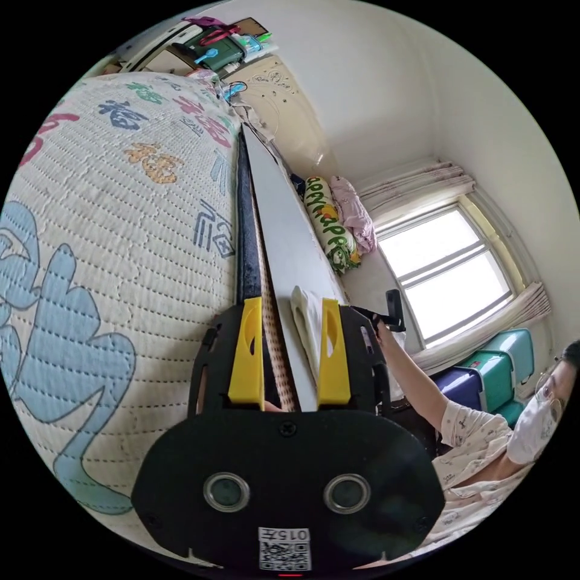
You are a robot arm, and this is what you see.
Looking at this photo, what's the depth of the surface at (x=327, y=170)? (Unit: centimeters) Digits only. 231.3
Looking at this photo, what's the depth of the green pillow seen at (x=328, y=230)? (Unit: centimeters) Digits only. 175.7
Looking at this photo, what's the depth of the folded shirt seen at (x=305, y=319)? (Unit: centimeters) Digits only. 29.9
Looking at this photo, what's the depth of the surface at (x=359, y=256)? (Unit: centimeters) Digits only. 218.6
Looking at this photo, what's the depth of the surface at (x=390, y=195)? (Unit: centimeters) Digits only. 216.3
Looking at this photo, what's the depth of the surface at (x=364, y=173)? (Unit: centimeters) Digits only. 243.6
